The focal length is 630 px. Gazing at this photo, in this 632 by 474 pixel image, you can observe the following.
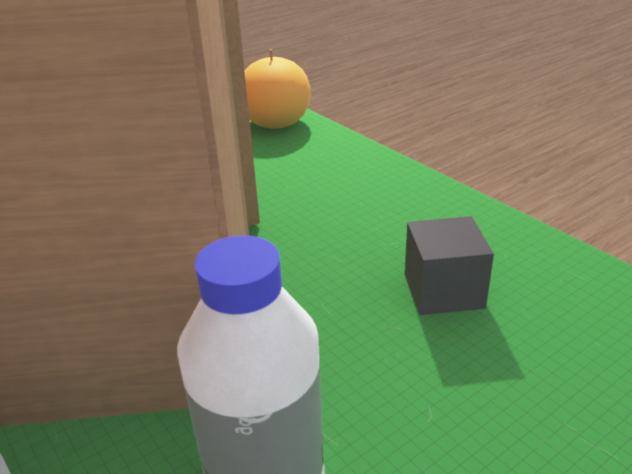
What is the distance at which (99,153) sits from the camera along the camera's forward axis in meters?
0.250

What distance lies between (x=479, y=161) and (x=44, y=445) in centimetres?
175.3

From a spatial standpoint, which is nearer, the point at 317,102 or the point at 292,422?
the point at 292,422

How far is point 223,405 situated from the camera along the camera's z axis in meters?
0.230

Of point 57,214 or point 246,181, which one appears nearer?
point 57,214

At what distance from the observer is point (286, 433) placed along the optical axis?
242 millimetres

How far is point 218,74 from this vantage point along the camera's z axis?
30.0cm

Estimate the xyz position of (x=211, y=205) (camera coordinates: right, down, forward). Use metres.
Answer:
(-0.044, -0.014, 0.268)

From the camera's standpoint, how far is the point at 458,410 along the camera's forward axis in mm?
327

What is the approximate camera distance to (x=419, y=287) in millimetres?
381

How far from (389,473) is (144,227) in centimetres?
16.0

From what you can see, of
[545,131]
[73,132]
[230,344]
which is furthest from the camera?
[545,131]

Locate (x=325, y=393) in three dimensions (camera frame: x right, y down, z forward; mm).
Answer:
(5, 84, 339)

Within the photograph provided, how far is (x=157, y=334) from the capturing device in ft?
0.998

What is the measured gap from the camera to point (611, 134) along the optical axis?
2040 mm

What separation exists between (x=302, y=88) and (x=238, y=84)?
18.8 cm

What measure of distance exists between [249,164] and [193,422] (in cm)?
23.3
